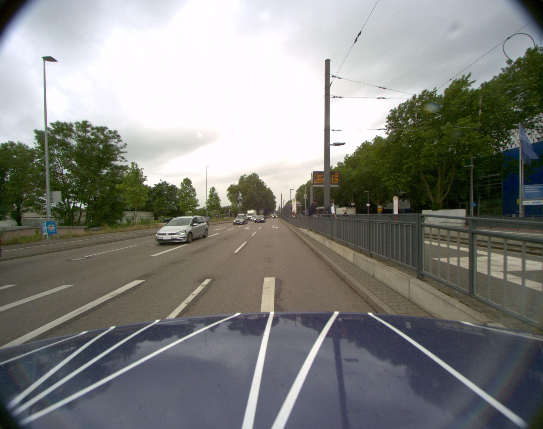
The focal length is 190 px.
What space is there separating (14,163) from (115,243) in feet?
99.8

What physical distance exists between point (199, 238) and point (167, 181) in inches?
2942

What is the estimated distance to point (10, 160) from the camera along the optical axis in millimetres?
24833

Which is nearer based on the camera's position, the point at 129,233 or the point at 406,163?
the point at 129,233

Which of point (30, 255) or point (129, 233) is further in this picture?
point (129, 233)

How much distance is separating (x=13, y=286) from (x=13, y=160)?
3466 centimetres

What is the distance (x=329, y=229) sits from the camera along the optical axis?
729 centimetres

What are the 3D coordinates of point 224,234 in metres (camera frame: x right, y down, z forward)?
(-4.14, 1.51, 16.41)

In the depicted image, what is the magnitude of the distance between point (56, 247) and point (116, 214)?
24093mm

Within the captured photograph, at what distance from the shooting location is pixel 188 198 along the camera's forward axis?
35073mm

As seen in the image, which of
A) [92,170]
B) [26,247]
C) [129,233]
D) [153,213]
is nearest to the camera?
[26,247]

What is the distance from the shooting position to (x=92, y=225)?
99.7 feet

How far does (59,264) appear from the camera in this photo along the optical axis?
733cm

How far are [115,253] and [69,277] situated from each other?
3799 mm

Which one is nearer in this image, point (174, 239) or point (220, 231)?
point (174, 239)

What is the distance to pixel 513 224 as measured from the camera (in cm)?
1179

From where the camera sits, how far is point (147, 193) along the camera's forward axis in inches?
885

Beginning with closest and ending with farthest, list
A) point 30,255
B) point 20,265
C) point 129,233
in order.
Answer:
1. point 20,265
2. point 30,255
3. point 129,233

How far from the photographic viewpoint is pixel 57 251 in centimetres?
978

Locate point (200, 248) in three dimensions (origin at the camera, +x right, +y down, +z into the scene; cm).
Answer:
(-369, 161, 970)

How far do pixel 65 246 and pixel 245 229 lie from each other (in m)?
13.3

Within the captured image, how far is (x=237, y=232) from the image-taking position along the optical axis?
58.2 feet

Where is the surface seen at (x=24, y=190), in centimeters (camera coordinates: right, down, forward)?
(-3255, -348, 2501)
